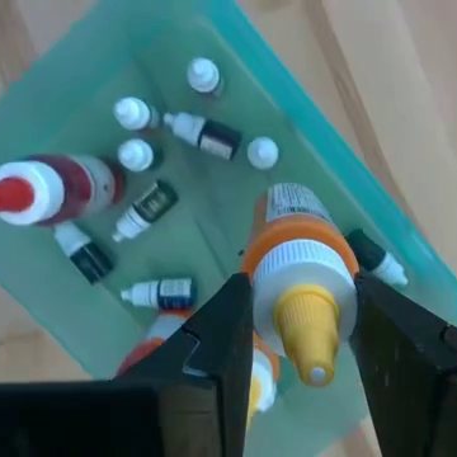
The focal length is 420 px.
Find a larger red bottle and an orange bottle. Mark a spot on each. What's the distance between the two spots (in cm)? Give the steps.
Larger red bottle: at (42, 191), depth ≈ 17.8 cm
Orange bottle: at (300, 264), depth ≈ 9.6 cm
Offset across the image ≈ 10.9 cm
Depth offset = 17.8 - 9.6 = 8.2 cm
Distance = √(offset across the image² + depth offset²) = √(10.9² + 8.2²) = 13.6 cm
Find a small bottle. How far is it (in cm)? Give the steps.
Pixel: (210, 135)
Opposite edges: (164, 118), (237, 147)
Size in pixels = √((237 - 164)² + (147 - 118)²) = 79 px
Physical size ≈ 4.8 cm
Distance from the camera = focal length · physical size / size in pixels = 420 · 4.8 / 79 = 25.5 cm
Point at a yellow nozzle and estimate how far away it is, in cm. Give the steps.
Pixel: (305, 311)
Opposite edges: (279, 335), (337, 335)
Size in pixels = 337 - 279 = 58 px
Physical size ≈ 1.2 cm
Distance from the camera = focal length · physical size / size in pixels = 420 · 1.2 / 58 = 8.7 cm
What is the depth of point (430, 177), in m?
0.277
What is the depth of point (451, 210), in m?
0.281
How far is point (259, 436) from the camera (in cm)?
30.1
